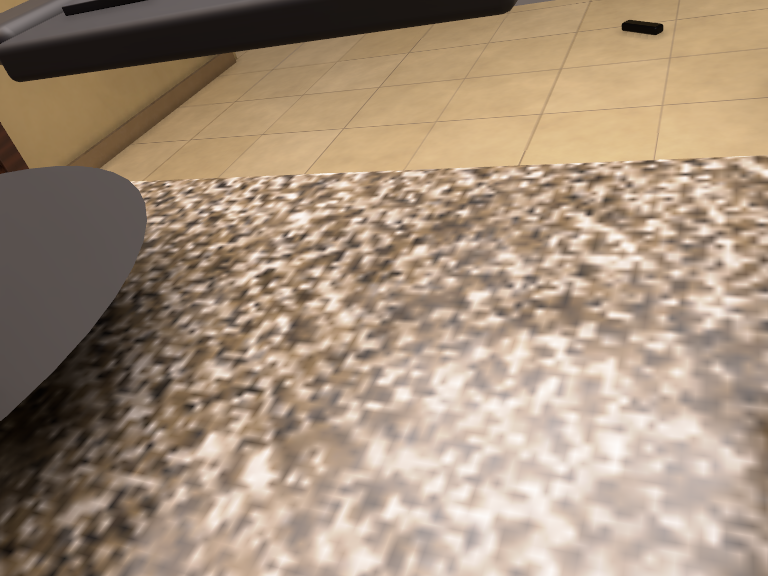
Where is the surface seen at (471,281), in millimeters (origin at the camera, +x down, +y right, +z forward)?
(-2, 31, 239)

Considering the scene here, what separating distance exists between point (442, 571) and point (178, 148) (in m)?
3.10

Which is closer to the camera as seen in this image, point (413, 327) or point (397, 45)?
point (413, 327)

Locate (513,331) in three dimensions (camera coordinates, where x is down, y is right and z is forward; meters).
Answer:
(0.014, 0.041, 0.213)

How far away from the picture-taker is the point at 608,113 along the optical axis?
7.425 feet

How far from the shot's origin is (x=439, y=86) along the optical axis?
9.303ft

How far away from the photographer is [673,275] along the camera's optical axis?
21.5 cm

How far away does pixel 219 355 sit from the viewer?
241 mm

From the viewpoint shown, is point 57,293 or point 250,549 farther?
point 57,293

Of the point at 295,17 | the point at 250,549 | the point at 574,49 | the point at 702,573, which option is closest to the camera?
the point at 702,573

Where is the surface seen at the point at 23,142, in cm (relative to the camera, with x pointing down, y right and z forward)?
(-59.8, -148.2, 276.4)

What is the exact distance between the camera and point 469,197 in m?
0.28

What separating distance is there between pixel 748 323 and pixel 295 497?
0.14m

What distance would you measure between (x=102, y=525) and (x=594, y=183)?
0.21 meters

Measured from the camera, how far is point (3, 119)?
268.3 cm

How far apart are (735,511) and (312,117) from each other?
2905mm

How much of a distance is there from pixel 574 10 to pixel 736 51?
97.4 centimetres

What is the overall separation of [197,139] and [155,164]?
23.5 cm

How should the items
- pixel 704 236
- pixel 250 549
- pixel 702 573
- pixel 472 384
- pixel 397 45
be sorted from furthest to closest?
pixel 397 45
pixel 704 236
pixel 472 384
pixel 250 549
pixel 702 573

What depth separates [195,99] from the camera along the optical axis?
3.55 meters

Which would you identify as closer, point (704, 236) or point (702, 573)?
point (702, 573)

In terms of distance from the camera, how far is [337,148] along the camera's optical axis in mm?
2591

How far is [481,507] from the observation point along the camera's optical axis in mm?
166
